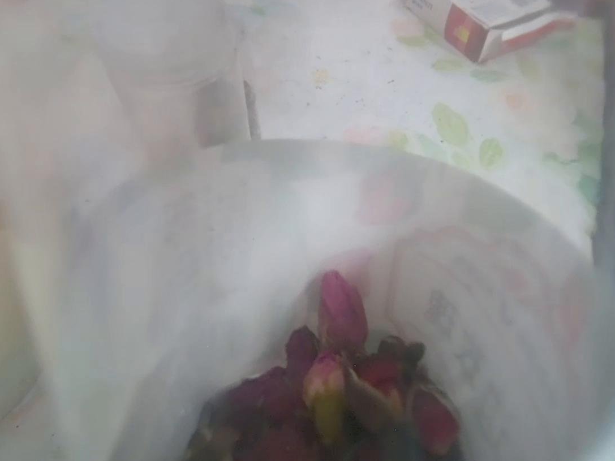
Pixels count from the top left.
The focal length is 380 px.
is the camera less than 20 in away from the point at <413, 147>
Yes.

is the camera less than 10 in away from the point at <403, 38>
No.

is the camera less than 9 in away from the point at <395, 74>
No.

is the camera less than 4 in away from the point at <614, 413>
No.

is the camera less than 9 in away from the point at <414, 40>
No.

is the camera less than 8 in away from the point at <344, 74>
No.

